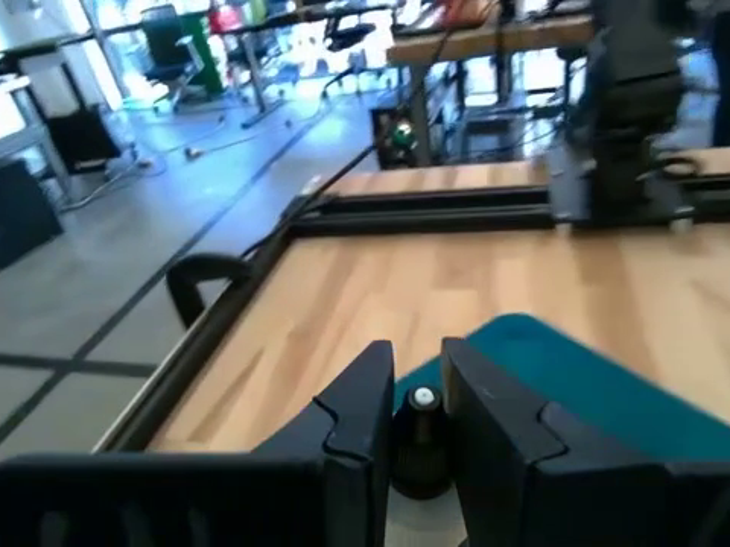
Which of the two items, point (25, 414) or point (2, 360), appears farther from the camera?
point (2, 360)

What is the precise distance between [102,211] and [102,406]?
1.993 meters

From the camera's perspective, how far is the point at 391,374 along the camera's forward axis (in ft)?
0.284

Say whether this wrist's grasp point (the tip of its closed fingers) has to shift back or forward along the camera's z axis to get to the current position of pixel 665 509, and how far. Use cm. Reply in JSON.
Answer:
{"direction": "back", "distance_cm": 7.4}

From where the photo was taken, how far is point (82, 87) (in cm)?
372.8

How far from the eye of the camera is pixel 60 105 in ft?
11.714

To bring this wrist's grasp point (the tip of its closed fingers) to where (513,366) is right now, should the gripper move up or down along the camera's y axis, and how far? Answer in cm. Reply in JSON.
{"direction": "down", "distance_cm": 4.0}

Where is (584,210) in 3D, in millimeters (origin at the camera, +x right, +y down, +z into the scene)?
(221, -63, 488)

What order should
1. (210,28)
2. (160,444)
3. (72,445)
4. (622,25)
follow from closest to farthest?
(160,444) → (622,25) → (72,445) → (210,28)

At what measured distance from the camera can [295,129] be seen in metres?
4.038

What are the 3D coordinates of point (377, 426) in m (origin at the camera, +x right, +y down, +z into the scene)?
(0.002, 0.021, 0.067)

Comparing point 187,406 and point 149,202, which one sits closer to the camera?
point 187,406

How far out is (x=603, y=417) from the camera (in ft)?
0.878

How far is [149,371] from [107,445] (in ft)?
5.206

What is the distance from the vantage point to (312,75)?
4528mm

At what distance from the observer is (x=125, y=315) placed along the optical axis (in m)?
2.145

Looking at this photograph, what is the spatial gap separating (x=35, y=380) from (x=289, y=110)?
3384 millimetres

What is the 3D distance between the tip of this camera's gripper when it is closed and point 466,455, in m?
0.028

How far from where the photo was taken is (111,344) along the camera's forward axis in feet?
6.508

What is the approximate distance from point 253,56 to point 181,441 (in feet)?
15.078

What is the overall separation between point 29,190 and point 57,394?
1.715 m

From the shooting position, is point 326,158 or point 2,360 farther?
point 326,158

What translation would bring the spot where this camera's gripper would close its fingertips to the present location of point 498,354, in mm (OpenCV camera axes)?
(71, 31, 196)

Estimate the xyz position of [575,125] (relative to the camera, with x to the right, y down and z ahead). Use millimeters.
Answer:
(216, -152, 499)

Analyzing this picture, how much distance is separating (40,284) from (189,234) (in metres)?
0.777

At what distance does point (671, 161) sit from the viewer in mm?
517

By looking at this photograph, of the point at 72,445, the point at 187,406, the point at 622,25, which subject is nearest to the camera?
the point at 187,406
